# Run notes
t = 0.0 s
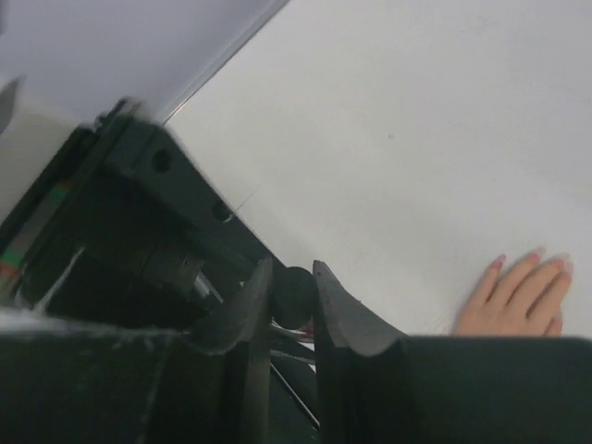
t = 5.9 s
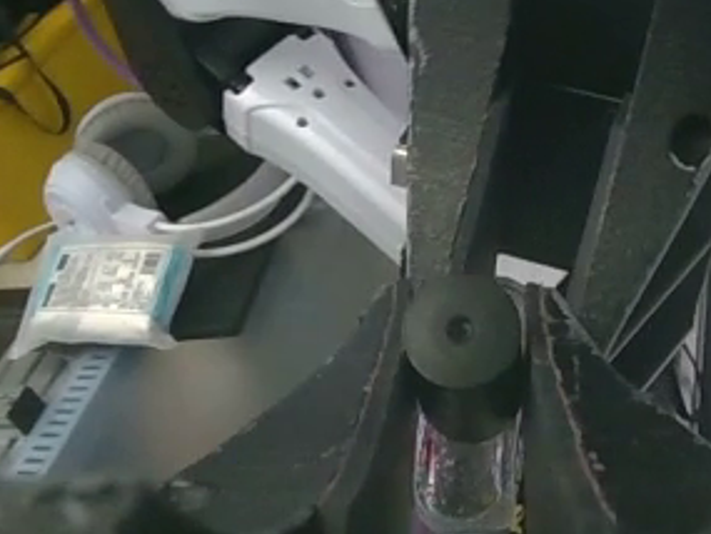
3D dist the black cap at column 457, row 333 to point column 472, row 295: 0.5 cm
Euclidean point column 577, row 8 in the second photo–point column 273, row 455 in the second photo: 12.2 cm
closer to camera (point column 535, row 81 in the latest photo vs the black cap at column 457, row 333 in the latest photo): the black cap at column 457, row 333 in the latest photo
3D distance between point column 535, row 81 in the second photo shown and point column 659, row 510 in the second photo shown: 13.4 cm
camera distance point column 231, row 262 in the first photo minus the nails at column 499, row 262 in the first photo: -23.8 cm
